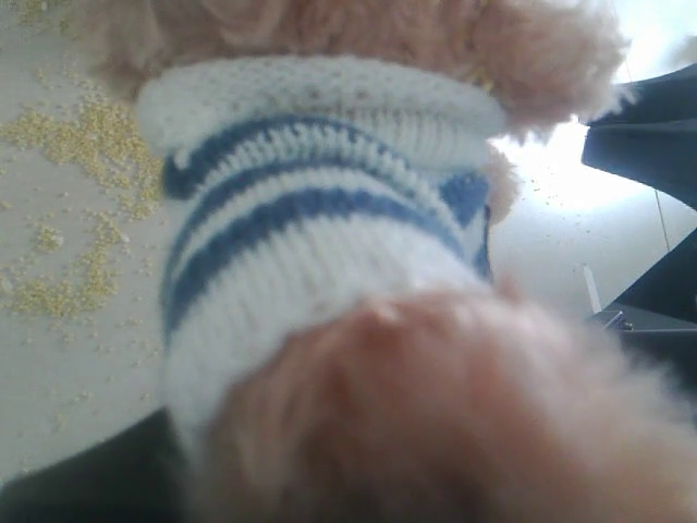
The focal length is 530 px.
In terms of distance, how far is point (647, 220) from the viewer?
737 mm

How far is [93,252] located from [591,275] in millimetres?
516

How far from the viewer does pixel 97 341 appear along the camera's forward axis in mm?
227

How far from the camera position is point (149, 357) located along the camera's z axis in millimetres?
241

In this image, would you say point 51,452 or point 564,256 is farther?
point 564,256

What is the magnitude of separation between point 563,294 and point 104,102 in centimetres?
44.8

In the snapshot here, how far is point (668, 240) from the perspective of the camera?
0.79 metres

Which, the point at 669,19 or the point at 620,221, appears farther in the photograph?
the point at 669,19

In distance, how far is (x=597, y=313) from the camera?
1.863 feet

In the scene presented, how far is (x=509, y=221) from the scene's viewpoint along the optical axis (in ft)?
1.59

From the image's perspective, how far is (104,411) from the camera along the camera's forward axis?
0.738ft

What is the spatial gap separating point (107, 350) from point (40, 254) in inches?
1.88

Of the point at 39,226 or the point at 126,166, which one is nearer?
the point at 39,226

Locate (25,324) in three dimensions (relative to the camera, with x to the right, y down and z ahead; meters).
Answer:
(-0.124, 0.034, 0.210)

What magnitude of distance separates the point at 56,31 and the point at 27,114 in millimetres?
40

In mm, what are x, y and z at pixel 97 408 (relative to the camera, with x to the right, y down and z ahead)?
(-103, 70, 223)

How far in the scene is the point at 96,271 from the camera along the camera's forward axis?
0.23 m
